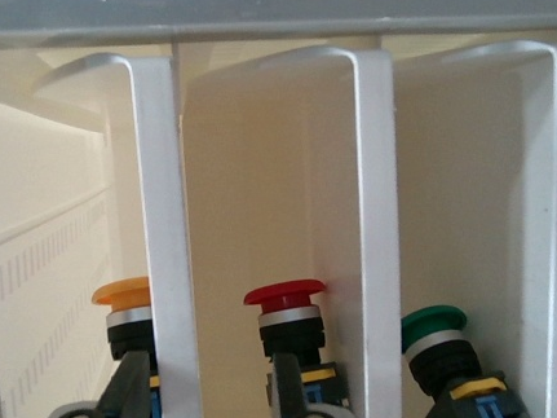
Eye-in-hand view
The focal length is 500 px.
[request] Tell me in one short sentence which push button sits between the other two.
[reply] The red button is between the orange button and the green button.
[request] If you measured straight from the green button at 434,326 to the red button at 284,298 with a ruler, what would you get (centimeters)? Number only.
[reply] 7.0
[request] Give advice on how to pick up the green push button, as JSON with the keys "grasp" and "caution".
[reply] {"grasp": "Close the gripper around the black body below the cap", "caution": "Avoid pressing the cap or hitting the compartment walls"}
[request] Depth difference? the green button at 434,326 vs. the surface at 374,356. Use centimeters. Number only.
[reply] 6.8
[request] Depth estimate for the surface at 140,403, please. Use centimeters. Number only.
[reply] 14.7
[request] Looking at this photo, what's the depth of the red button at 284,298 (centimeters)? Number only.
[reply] 22.7
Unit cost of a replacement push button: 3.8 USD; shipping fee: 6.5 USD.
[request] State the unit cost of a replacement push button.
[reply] 3.8 USD
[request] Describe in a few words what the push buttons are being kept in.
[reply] White plastic compartments with dividers
